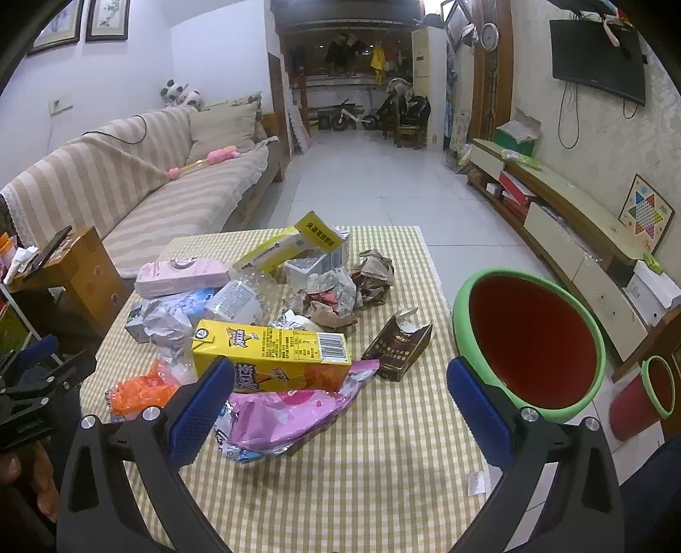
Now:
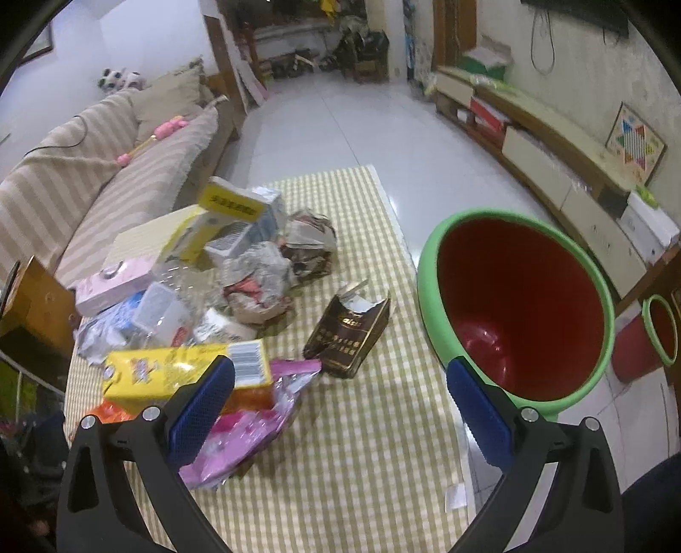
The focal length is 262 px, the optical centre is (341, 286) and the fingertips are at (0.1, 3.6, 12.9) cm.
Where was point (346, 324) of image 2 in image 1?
[398, 339]
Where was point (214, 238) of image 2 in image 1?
[295, 258]
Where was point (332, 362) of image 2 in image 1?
[387, 365]
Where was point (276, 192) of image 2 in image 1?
[346, 233]
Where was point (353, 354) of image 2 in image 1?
[404, 360]
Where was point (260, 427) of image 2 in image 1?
[328, 404]
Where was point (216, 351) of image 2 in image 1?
[307, 335]
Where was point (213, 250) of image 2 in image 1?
[292, 267]
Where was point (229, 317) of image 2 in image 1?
[307, 318]
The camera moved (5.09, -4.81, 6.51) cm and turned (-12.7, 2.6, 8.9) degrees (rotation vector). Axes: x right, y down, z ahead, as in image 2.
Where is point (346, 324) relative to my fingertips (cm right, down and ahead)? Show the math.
In image 1: (398, 339)
Lens distortion: small
With the camera's turn undone = (398, 339) rotated by (12.7, -2.6, -8.9) degrees = (388, 272)
Disparity in y = 272 - 324 = -52 px
Pixels from centre = 272 - 286 = -14 px
Depth = (focal length * move down - pixels from centre * move ahead) / disparity = (262 * (-4.81) - (-14) * 6.51) / (-52) = (-1260.22 - (-91.14)) / (-52) = -1169.08 / (-52) = 22.5 cm
Right of the camera = (x - centre x) * depth / focal length = (346 - 341) * 22.5 / 262 = 0.4 cm
Down from the camera = (y - centre y) * depth / focal length = (324 - 286) * 22.5 / 262 = 3.3 cm
From the fingertips = (right, down, depth) - fingertips = (0.4, 3.3, 22.5) - (0.1, 3.6, 12.9) = (0.3, -0.3, 9.6) cm
Is that point where the fingertips would close? no
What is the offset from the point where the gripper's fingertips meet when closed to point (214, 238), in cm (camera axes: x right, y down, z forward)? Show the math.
In image 1: (295, 258)
Lens distortion: too large to triangulate
Depth by eye ~ 26.5 cm
Right of the camera ~ -14.2 cm
Down from the camera ~ -5.3 cm
From the fingertips = (right, down, depth) - fingertips = (-14.2, -5.3, 26.5) - (0.1, 3.6, 12.9) = (-14.3, -8.9, 13.6) cm
Is that point where the fingertips would close? no
